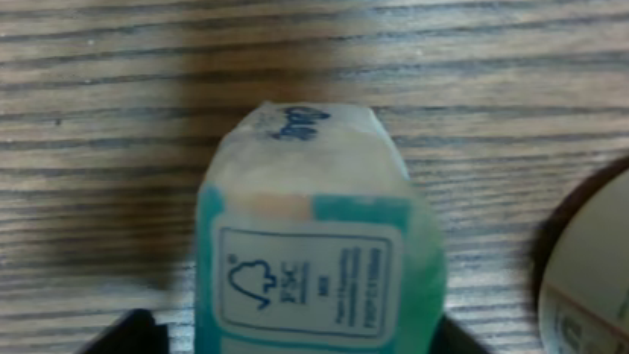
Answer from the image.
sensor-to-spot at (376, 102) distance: 10 cm
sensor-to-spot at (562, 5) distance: 10 cm
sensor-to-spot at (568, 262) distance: 10 cm
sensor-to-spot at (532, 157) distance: 10 cm
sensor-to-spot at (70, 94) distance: 9 cm
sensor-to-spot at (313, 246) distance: 6 cm
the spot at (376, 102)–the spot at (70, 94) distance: 6 cm
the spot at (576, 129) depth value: 10 cm
